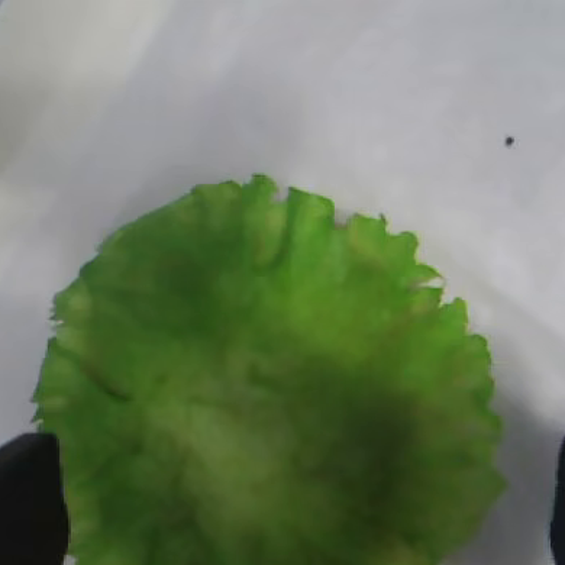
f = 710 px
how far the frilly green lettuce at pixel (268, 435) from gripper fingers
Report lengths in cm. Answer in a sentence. The Euclidean distance from the gripper fingertips to the frilly green lettuce at pixel (268, 435) is 4.5 cm.
